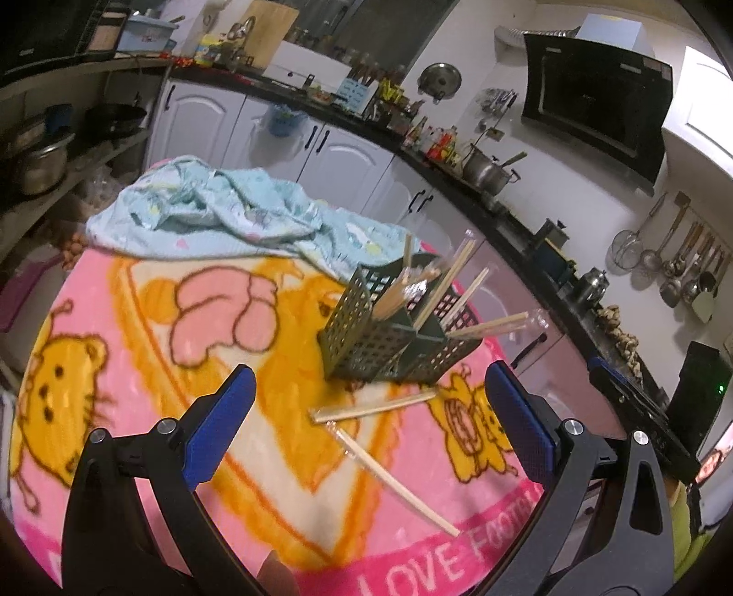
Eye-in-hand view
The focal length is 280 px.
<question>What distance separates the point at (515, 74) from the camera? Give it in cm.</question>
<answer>134.6 centimetres.</answer>
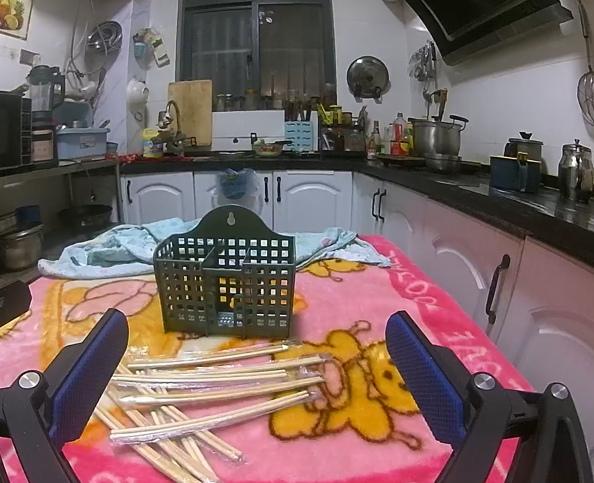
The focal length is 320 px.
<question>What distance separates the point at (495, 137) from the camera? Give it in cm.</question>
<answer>114.8 centimetres.</answer>
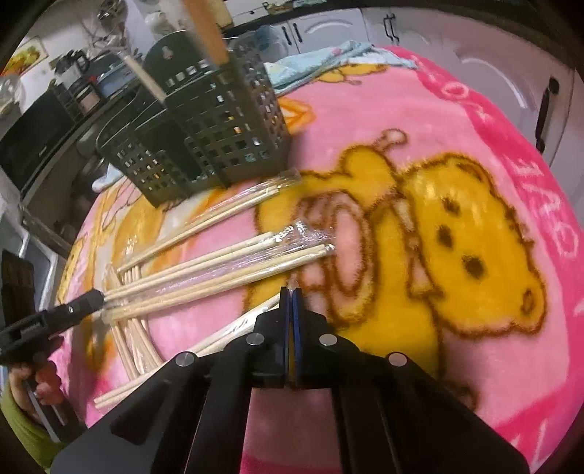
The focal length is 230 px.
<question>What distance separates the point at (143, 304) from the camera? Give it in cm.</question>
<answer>15.6 centimetres.</answer>
